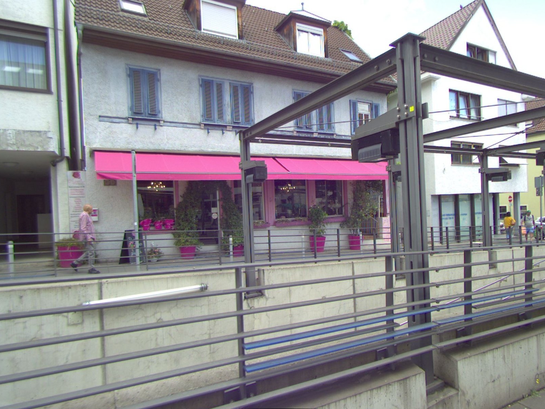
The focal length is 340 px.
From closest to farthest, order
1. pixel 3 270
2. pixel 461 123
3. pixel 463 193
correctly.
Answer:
pixel 461 123 → pixel 3 270 → pixel 463 193

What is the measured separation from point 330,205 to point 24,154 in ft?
36.6

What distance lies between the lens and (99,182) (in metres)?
10.4

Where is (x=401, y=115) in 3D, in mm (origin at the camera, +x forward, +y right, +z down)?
(2228, 867, -578)

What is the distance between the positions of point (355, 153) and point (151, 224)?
12053mm

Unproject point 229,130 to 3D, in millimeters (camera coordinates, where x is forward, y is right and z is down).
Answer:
(12277, -1565, -2584)

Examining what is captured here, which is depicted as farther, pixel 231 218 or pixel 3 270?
pixel 231 218

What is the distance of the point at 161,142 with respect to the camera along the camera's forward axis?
11.1m

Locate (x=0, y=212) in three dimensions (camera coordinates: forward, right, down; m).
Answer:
(14.36, -11.29, 0.31)

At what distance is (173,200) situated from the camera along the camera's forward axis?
11.4 metres

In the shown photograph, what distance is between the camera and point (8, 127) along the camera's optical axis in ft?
28.1

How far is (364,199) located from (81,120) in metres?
10.8

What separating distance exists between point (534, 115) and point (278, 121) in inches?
126

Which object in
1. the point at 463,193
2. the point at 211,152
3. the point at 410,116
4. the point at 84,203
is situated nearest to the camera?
the point at 410,116

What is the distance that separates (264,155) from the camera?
12.7 m

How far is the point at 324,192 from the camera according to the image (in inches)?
654

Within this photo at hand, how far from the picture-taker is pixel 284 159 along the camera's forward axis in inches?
504

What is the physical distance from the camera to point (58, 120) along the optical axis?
982 cm

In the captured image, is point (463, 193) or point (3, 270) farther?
point (463, 193)

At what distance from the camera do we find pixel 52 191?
991 cm

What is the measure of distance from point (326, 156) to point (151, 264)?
814 centimetres

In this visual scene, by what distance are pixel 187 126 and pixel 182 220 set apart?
10.1 ft
